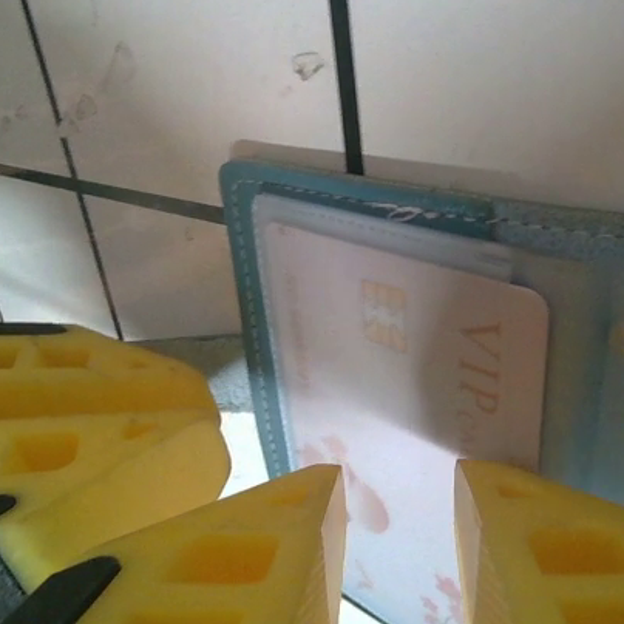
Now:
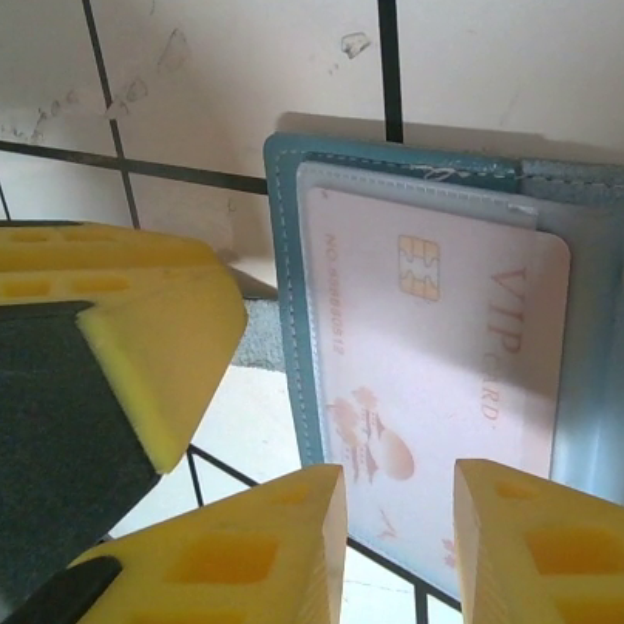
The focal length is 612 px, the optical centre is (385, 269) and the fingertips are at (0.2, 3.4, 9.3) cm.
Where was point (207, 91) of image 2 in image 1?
[157, 111]
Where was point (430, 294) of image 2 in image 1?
[397, 344]
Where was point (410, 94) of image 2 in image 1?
[368, 123]
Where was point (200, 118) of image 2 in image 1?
[151, 139]
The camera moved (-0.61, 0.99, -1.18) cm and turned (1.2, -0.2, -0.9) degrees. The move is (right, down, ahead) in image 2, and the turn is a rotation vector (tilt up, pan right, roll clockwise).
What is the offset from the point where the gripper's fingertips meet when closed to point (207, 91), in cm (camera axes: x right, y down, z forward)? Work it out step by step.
Same point in image 1: (157, 111)
Lens distortion: small
Without the rotation = (157, 111) rotated by (-1.2, 0.2, 0.9) degrees = (163, 121)
Parallax in x = 163 - 207 = -44 px
Pixels from centre = 163 - 385 = -222 px
Depth = (focal length * move right - pixels from centre * move ahead) / parallax = (612 * (-0.61) - (-222) * (-1.18)) / (-44) = (-373.32 - 261.96) / (-44) = -635.28 / (-44) = 14.4 cm
Right of the camera = (x - centre x) * depth / focal length = (207 - 385) * 14.4 / 612 = -4.2 cm
Down from the camera = (y - centre y) * depth / focal length = (91 - 269) * 14.4 / 612 = -4.2 cm
Offset = (right, down, depth) - fingertips = (-4.2, -4.2, 14.4) - (0.2, 3.4, 9.3) = (-4.4, -7.6, 5.1) cm
Is that point where the fingertips would close? no
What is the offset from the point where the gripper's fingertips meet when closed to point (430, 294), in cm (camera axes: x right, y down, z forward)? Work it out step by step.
Same point in image 1: (397, 344)
Lens distortion: small
Without the rotation = (397, 344) rotated by (-1.2, 0.2, 0.9) degrees = (398, 357)
Parallax in y = 357 - 294 = 63 px
Pixels from centre = 357 - 269 = 88 px
Depth = (focal length * move down - pixels from centre * move ahead) / parallax = (612 * 0.99 - 88 * (-1.18)) / 63 = (605.88 - (-103.84)) / 63 = 709.72 / 63 = 11.3 cm
Right of the camera = (x - centre x) * depth / focal length = (430 - 385) * 11.3 / 612 = 0.8 cm
Down from the camera = (y - centre y) * depth / focal length = (294 - 269) * 11.3 / 612 = 0.5 cm
Offset = (right, down, depth) - fingertips = (0.8, 0.5, 11.3) - (0.2, 3.4, 9.3) = (0.6, -2.9, 2.0) cm
Is that point where the fingertips would close? no
